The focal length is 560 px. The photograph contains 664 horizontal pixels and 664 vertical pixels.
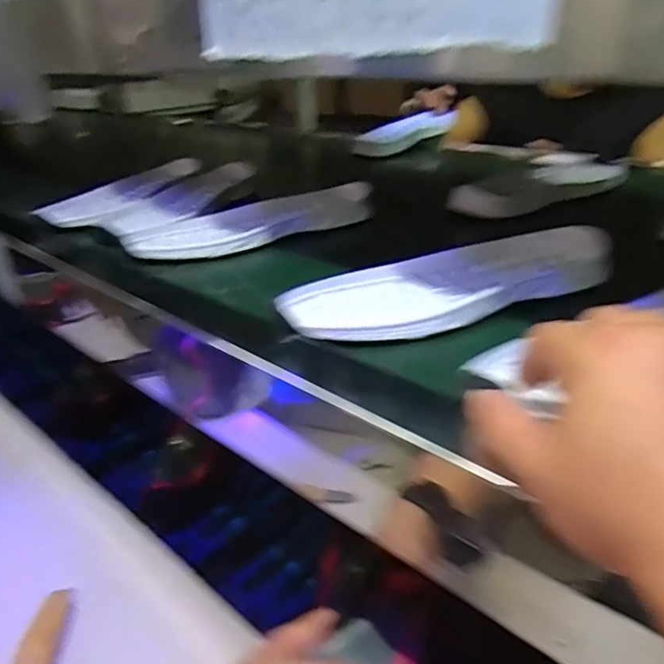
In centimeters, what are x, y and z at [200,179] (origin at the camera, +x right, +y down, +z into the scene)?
(-18.4, -21.4, 78.5)

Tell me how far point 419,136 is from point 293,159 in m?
0.545

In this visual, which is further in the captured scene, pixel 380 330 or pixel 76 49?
pixel 76 49

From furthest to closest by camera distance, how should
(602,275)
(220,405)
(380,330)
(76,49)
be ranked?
(76,49), (220,405), (602,275), (380,330)

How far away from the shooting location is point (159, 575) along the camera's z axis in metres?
0.669

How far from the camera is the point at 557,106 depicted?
1427mm

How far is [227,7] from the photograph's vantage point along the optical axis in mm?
400

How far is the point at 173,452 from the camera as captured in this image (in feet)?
2.360

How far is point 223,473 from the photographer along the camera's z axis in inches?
28.69

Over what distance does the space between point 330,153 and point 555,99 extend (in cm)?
58.7

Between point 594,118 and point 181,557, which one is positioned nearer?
point 181,557

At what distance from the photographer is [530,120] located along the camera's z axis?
1460 mm

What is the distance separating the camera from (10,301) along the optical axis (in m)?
1.019

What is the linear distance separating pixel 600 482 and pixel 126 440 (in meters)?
0.865

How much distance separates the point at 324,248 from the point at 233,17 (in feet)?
0.783

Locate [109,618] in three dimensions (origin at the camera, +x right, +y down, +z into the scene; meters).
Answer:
(-0.247, 0.318, 0.620)

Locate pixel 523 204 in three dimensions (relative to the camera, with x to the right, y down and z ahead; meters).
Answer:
(0.219, -0.146, 0.638)

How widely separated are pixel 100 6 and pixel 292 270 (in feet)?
2.738

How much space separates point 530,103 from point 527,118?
1.44 inches

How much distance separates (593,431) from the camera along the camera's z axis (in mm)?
202

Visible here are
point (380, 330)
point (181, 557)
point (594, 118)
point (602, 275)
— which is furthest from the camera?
point (594, 118)

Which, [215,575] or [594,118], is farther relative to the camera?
[594,118]

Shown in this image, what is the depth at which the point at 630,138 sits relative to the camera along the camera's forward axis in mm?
1401
